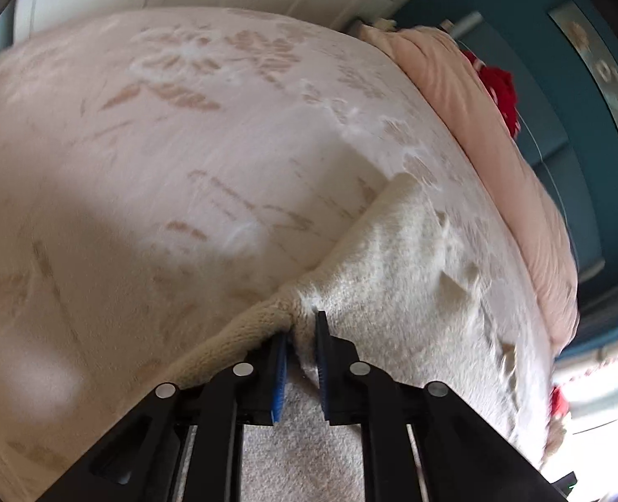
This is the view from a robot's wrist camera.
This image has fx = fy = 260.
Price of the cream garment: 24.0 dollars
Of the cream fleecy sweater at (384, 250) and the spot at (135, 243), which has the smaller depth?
the spot at (135, 243)
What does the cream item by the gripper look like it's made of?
It looks like a soft, fuzzy knit or fleece fabric.
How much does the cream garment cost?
24.0 dollars
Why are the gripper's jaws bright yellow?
They're actually black.
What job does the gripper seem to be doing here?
It seems to be handling a cream garment on a bed, perhaps to fold or straighten it.
